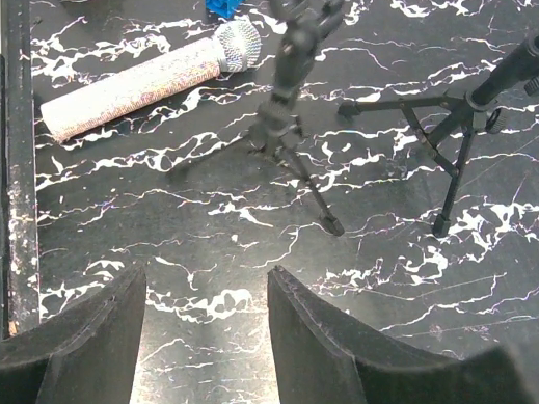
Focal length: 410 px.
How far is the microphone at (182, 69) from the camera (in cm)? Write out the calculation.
Real span: about 23.1 cm
Opposite edges: (49, 129), (259, 36)
Apparent span = sqrt((259 - 49)^2 + (129 - 36)^2) = 230 px
Depth = focal length * real span / apparent span = 410 * 23.1 / 230 = 41.2 cm
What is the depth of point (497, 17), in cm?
45.3
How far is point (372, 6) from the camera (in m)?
0.463
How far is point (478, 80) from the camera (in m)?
0.435
